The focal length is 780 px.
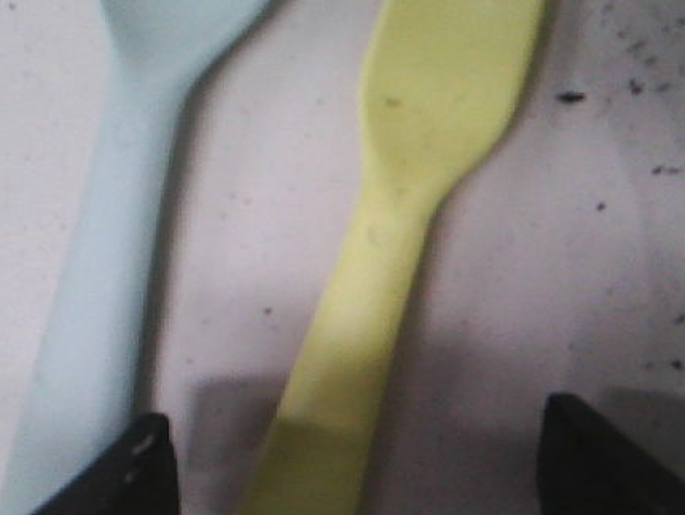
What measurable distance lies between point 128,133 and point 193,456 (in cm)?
5.3

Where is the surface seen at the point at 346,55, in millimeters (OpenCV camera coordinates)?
(1, -33, 126)

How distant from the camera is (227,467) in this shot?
0.423 feet

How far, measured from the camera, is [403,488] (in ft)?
0.41

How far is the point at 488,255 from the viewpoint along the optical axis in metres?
0.12

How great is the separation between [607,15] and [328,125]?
46 millimetres

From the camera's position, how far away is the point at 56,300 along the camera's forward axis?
0.422 ft

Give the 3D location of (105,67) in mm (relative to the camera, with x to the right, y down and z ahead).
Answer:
(-39, -31, 131)

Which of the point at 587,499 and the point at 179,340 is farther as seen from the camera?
the point at 179,340

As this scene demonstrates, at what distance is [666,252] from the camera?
11.9 cm

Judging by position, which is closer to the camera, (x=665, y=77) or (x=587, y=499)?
(x=587, y=499)

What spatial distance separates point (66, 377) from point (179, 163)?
0.04 meters

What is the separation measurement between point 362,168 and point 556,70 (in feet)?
0.11

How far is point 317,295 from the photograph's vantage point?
12.8cm

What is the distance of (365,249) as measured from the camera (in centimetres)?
12.0

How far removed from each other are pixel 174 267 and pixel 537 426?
0.06m

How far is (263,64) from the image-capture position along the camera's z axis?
0.13 meters

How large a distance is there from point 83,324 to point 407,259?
0.05 meters

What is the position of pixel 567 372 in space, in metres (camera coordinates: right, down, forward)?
(0.035, 0.018, 0.123)

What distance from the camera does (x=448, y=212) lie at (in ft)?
0.41

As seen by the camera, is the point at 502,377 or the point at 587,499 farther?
the point at 502,377
